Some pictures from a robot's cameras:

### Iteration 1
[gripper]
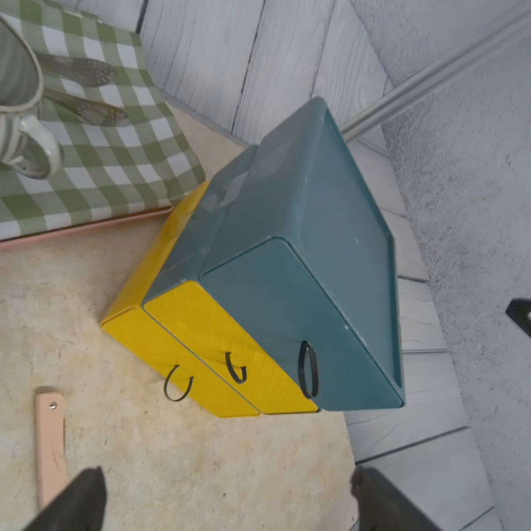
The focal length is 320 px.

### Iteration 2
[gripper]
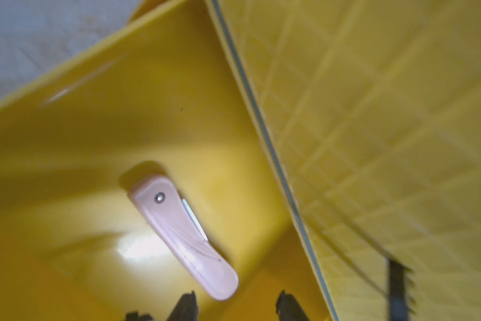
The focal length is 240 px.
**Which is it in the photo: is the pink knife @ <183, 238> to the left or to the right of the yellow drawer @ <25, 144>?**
right

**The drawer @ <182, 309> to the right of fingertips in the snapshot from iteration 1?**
no

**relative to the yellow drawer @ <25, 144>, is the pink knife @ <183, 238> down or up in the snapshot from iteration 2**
down

